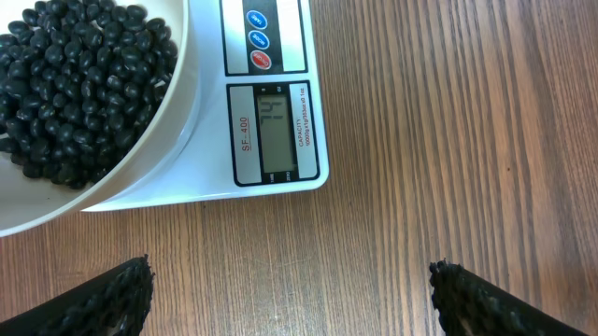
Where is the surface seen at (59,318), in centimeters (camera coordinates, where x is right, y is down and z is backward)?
(-4.8, 3.0, -6.0)

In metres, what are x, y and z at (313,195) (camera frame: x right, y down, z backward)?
(0.009, 0.019, -0.218)

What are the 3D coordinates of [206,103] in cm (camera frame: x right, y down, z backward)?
(-6.1, -4.3, -19.8)

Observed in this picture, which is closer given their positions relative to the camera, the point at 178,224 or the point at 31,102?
the point at 31,102

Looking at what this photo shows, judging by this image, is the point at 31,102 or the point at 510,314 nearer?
the point at 510,314

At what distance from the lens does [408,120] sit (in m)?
0.226

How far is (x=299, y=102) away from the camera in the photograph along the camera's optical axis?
0.678ft

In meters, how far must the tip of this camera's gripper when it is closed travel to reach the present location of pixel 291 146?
0.118

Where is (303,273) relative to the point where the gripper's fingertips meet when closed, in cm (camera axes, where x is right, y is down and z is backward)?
(0.3, 4.0, -11.8)

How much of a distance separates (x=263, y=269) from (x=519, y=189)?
0.199 meters

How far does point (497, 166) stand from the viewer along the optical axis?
0.226m

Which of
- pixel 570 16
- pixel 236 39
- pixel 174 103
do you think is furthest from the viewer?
pixel 570 16

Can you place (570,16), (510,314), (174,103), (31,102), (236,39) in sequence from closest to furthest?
(510,314) → (174,103) → (31,102) → (236,39) → (570,16)

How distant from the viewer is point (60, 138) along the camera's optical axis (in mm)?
164

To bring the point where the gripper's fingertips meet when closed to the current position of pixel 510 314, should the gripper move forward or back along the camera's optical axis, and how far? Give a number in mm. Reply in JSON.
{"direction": "back", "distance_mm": 30}

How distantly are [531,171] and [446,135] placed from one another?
70 millimetres

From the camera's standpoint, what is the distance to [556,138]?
0.229 m

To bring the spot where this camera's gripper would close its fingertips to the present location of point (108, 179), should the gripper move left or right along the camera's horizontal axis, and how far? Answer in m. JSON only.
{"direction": "left", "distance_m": 0.070}

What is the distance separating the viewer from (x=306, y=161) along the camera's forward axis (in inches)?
7.99

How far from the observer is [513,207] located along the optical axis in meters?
0.223

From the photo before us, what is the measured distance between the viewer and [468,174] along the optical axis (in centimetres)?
22.4

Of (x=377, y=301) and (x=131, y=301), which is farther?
(x=377, y=301)

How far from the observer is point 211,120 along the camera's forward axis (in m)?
0.197

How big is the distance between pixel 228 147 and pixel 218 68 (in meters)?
0.053

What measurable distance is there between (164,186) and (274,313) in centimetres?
11.4

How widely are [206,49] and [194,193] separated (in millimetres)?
95
